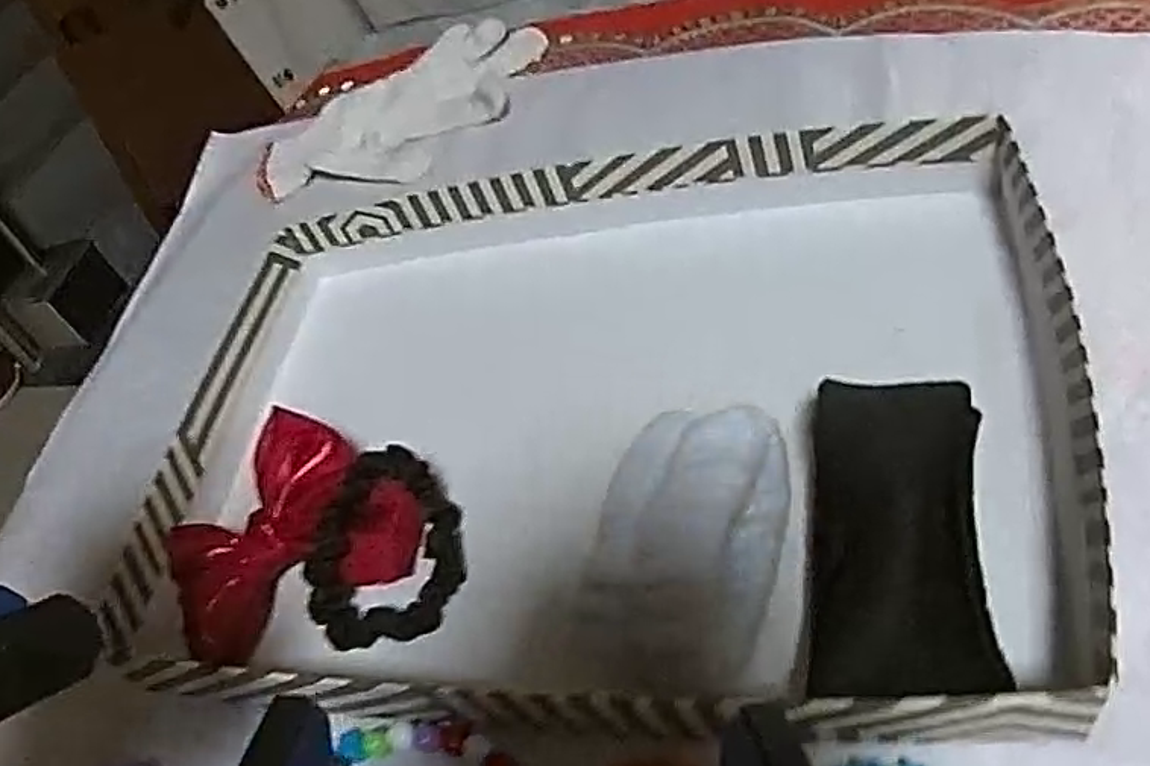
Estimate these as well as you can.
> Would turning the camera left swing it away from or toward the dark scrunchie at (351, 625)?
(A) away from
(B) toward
(B)
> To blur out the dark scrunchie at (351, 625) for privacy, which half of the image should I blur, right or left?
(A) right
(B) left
(B)
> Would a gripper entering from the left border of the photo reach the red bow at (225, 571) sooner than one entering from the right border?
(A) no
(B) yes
(B)
